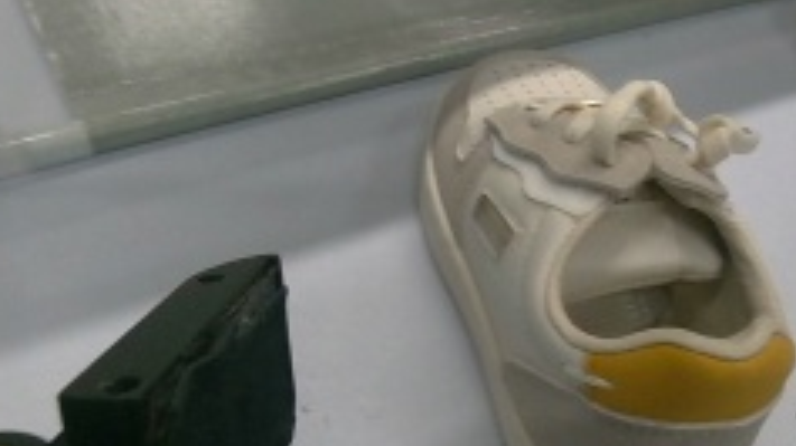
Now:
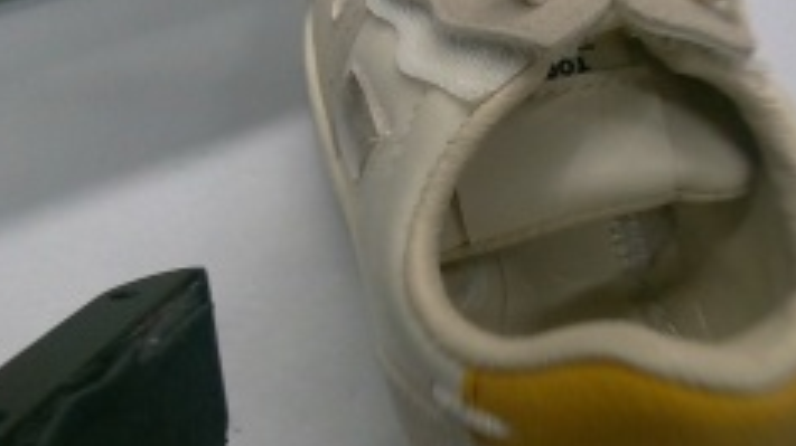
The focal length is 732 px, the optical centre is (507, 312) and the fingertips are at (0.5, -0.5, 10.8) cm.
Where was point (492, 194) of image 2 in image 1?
[579, 268]
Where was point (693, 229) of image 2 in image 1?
[685, 300]
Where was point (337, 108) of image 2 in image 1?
[466, 215]
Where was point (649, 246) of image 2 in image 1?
[653, 313]
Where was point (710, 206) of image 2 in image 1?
[698, 284]
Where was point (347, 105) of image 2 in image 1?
[474, 213]
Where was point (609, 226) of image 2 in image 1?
[627, 299]
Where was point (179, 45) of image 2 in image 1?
[324, 166]
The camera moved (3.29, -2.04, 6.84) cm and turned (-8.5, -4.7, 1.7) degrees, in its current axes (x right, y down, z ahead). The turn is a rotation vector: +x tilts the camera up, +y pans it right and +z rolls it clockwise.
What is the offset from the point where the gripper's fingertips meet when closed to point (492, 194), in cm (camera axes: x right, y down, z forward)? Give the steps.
In image 1: (579, 268)
Lens distortion: small
Without the rotation = (579, 268) rotated by (8.5, 4.7, -1.7) degrees = (639, 153)
Parallax in x = 639 − 492 = 147 px
Pixels from centre = 639 − 507 = 132 px
Depth = (focal length × move right − pixels from centre × move ahead) ÷ parallax = (732 × 3.29 − 132 × 6.84) ÷ 147 = (2408.28 − 902.88) ÷ 147 = 1505.4 ÷ 147 = 10.2 cm
Right of the camera = (x − centre x) × depth ÷ focal length = (492 − 507) × 10.2 ÷ 732 = -0.2 cm
Down from the camera = (y − centre y) × depth ÷ focal length = (194 − 312) × 10.2 ÷ 732 = -1.6 cm
Offset = (right, down, depth) − fingertips = (-0.2, -1.6, 10.2) − (0.5, -0.5, 10.8) = (-0.7, -1.1, -0.6) cm
Is that point where the fingertips would close? maybe
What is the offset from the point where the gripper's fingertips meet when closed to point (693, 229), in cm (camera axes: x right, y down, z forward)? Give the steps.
In image 1: (685, 300)
Lens distortion: small
Without the rotation = (685, 300) rotated by (8.5, 4.7, -1.7) degrees = (751, 182)
Parallax in x = 751 − 693 = 58 px
Pixels from centre = 751 − 507 = 244 px
Depth = (focal length × move right − pixels from centre × move ahead) ÷ parallax = (732 × 3.29 − 244 × 6.84) ÷ 58 = (2408.28 − 1668.96) ÷ 58 = 739.32 ÷ 58 = 12.7 cm
Right of the camera = (x − centre x) × depth ÷ focal length = (693 − 507) × 12.7 ÷ 732 = 3.2 cm
Down from the camera = (y − centre y) × depth ÷ focal length = (229 − 312) × 12.7 ÷ 732 = -1.4 cm
Offset = (right, down, depth) − fingertips = (3.2, -1.4, 12.7) − (0.5, -0.5, 10.8) = (2.7, -0.9, 1.9) cm
Is that point where the fingertips would close? no
